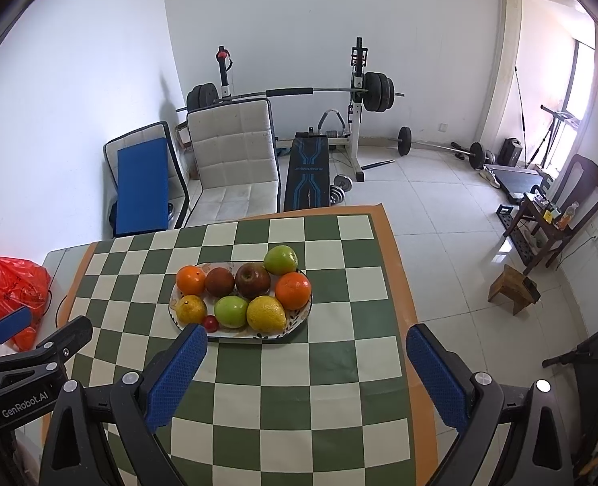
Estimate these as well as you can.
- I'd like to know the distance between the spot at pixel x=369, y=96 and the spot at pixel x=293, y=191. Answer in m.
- A string stretched from the spot at pixel x=369, y=96 to the spot at pixel x=293, y=191 would measure 0.91 metres.
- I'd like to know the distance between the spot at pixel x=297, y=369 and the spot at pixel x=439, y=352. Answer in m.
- A string stretched from the spot at pixel x=297, y=369 to the spot at pixel x=439, y=352 would measure 0.33 metres.
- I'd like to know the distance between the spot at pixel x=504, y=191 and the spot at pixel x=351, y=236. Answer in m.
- A string stretched from the spot at pixel x=504, y=191 to the spot at pixel x=351, y=236 would measure 2.36 metres.
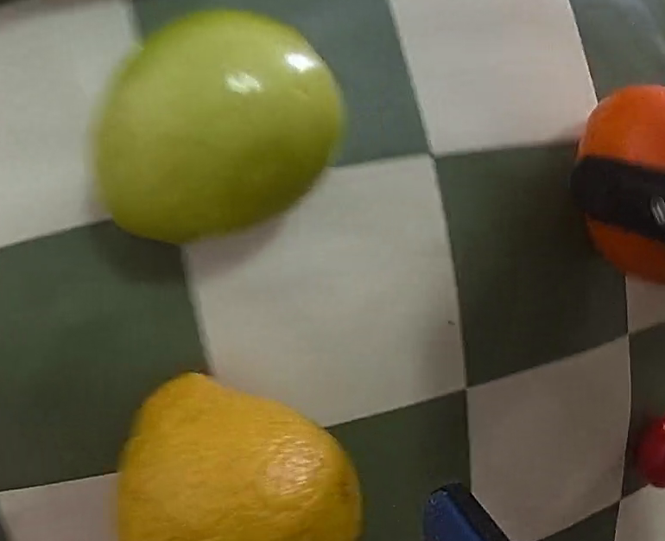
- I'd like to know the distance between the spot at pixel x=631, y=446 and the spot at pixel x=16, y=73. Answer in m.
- A string stretched from the spot at pixel x=631, y=446 to the spot at pixel x=16, y=73 would measure 0.25 metres.
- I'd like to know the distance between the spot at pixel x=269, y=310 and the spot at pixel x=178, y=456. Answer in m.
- A string stretched from the spot at pixel x=269, y=310 to the spot at pixel x=178, y=456 would measure 0.05 metres.
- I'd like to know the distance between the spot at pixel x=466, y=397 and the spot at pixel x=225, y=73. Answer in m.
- A string stretched from the spot at pixel x=466, y=397 to the spot at pixel x=225, y=73 would measure 0.12 metres.
